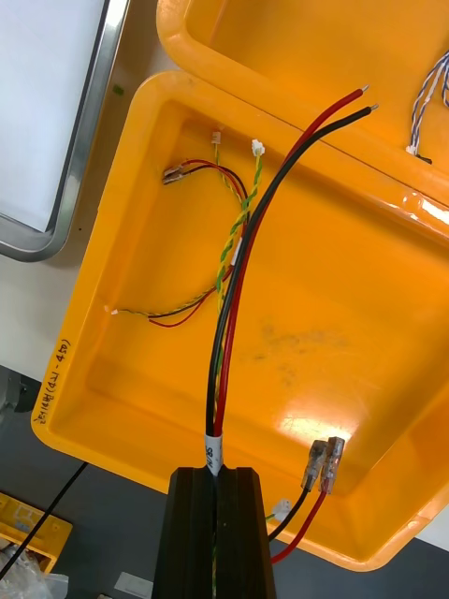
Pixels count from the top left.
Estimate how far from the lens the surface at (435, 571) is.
Approx. 59.0 inches
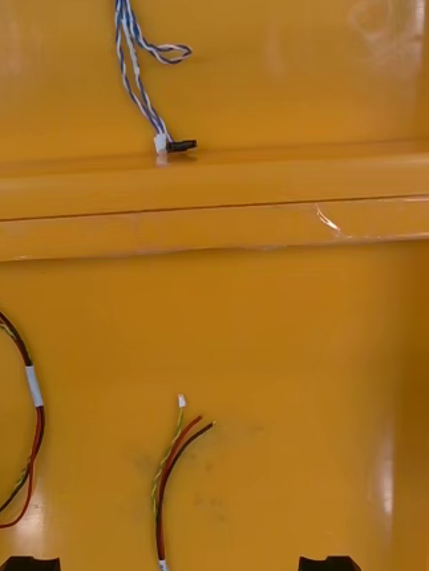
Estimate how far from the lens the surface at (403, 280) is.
Approx. 10.8 inches
